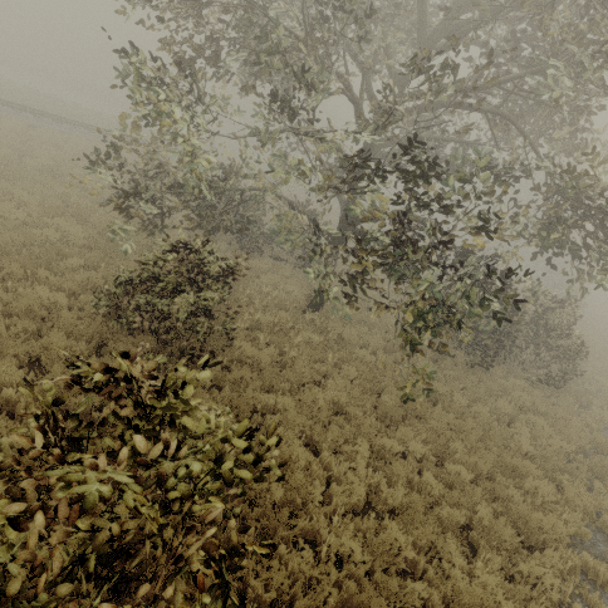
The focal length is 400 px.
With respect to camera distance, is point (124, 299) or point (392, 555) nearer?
point (392, 555)

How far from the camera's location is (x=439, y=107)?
10795 millimetres

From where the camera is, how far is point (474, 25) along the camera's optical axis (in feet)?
32.4

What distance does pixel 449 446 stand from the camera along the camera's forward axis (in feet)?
28.9

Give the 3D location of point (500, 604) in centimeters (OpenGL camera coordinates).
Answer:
(291, -444, -572)

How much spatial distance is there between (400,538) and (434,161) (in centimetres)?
576

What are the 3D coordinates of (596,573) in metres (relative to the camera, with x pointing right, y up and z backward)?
(5.38, -4.96, -7.03)

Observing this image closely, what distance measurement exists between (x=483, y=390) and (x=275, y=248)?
38.0 ft

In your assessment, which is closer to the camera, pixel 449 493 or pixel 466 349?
pixel 449 493

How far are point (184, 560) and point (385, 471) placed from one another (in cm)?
658

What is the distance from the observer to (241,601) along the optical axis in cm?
292

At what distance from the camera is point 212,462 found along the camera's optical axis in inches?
134

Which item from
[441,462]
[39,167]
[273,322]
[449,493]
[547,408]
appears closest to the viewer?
[449,493]

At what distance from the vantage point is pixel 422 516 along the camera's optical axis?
21.4 ft

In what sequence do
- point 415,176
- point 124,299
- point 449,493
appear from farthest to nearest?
point 124,299 > point 449,493 > point 415,176

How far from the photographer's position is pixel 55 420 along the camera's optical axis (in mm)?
3148

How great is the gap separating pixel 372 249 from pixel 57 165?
1847 cm

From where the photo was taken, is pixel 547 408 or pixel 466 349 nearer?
pixel 547 408

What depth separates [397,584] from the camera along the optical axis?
5.38 meters

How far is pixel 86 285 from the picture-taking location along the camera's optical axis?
10.0m

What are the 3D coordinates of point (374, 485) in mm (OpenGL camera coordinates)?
(1337, -3369, -7356)
